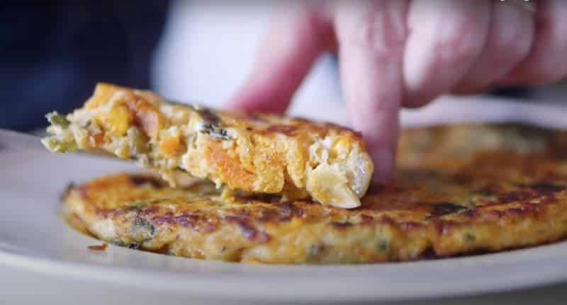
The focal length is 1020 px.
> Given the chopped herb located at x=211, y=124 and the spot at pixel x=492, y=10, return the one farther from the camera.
Looking at the chopped herb located at x=211, y=124 and the spot at pixel x=492, y=10, the one further back is the spot at pixel x=492, y=10.
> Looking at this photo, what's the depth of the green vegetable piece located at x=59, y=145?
The green vegetable piece located at x=59, y=145 sits 28.1 cm from the camera.
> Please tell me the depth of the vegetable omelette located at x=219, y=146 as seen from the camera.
The distance from the camera to the vegetable omelette located at x=219, y=146 is 27.8 cm.
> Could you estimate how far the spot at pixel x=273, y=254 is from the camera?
The z-distance from the camera to the spot at pixel x=273, y=254 is 25.7 cm.
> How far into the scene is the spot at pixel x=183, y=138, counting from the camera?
The depth of the spot at pixel x=183, y=138 is 28.6 cm.
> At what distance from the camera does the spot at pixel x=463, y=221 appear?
The spot at pixel x=463, y=221 appears at a camera distance of 26.5 cm.
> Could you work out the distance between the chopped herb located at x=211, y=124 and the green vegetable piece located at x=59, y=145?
Going straight from the chopped herb located at x=211, y=124 to the green vegetable piece located at x=59, y=145 covers 4.2 cm.
